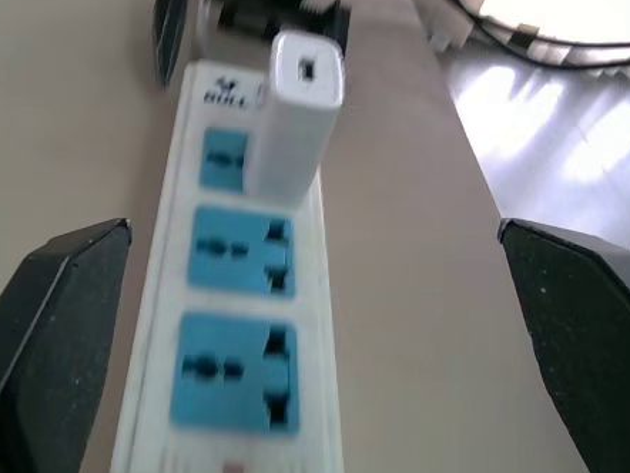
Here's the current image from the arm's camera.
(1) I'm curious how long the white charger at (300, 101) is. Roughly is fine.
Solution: 0.06 metres
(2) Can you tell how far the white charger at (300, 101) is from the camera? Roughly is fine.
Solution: 0.17 metres
